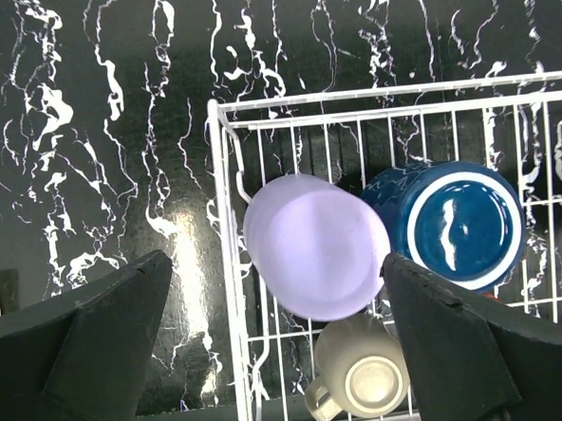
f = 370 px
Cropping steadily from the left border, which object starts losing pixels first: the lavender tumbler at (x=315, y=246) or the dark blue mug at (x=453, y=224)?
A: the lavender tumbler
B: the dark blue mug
A
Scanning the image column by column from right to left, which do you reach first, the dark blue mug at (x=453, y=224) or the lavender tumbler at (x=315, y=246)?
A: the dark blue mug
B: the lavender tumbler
A
